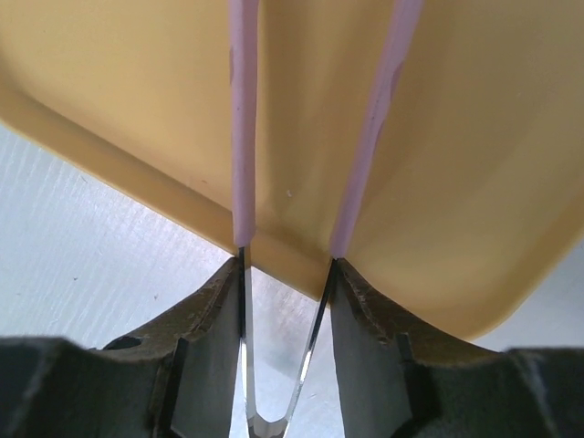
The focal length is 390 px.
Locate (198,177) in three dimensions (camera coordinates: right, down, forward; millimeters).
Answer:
(-36, -16, 150)

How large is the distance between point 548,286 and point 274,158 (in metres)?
0.115

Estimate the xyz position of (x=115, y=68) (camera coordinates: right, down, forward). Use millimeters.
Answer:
(-63, -54, 140)

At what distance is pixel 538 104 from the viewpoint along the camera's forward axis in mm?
128

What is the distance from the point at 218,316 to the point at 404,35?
0.100 m

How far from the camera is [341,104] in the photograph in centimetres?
13.5

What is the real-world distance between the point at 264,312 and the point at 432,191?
0.083 m

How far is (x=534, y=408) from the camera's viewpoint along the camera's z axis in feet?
0.104

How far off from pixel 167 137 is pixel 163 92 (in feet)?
0.052

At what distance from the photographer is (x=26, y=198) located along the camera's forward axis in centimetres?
16.3

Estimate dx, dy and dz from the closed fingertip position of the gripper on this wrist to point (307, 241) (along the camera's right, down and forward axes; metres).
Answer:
(0.007, -0.008, 0.003)

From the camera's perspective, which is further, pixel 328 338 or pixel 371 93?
pixel 328 338

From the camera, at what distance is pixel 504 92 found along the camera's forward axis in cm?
12.8

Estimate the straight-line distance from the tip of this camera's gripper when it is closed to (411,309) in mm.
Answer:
53

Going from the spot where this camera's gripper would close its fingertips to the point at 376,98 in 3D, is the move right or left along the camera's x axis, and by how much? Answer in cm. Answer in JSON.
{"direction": "right", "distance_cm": 2.9}

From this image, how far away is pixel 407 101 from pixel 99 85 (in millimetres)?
110

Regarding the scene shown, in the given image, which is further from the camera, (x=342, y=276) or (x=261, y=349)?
(x=261, y=349)

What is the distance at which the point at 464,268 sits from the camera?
149 mm

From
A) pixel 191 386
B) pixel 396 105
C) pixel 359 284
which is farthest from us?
pixel 396 105

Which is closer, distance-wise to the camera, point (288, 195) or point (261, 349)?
point (288, 195)

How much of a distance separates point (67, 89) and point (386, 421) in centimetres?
15.1

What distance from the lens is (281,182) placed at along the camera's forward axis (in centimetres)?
14.6

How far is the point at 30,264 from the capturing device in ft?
0.568

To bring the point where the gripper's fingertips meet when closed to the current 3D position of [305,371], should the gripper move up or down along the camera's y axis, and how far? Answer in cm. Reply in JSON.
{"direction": "down", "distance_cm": 5.1}

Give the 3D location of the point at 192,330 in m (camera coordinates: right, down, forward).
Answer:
(-0.020, 0.023, 0.079)

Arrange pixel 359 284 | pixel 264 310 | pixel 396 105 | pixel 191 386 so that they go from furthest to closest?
1. pixel 264 310
2. pixel 396 105
3. pixel 359 284
4. pixel 191 386

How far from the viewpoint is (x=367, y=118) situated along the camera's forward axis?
0.434ft
